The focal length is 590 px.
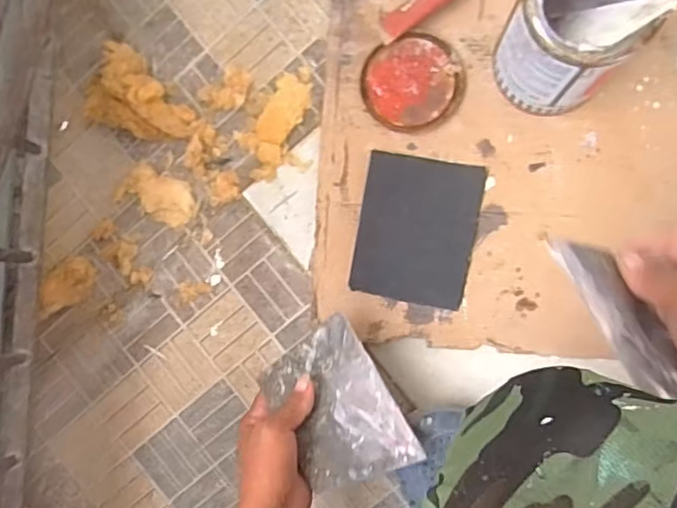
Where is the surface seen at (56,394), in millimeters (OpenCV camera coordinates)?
(-307, 153, 621)

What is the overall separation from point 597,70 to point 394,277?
24.1 cm

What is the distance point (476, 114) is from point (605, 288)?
0.27 m

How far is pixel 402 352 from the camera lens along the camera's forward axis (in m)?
0.59

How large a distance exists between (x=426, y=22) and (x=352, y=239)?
22.0cm

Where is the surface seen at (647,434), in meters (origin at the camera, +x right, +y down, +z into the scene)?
(0.096, 0.057, 0.183)

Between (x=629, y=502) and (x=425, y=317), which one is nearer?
(x=629, y=502)

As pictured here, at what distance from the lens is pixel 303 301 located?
1.976 ft

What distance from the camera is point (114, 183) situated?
25.17 inches

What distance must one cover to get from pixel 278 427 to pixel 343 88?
0.34m

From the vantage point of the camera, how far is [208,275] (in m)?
0.61

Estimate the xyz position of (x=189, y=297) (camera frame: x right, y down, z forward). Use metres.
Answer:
(-0.157, 0.047, 0.613)

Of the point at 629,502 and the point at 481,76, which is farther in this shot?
the point at 481,76

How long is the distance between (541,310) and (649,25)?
24.8 cm

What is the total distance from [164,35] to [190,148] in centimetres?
13.0

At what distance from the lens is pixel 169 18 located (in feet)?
2.12

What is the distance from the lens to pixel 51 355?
0.63 meters

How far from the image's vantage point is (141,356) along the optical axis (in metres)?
0.62

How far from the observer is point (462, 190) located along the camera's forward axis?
58.9 centimetres

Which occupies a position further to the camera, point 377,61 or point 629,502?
point 377,61

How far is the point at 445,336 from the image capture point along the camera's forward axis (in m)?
0.58
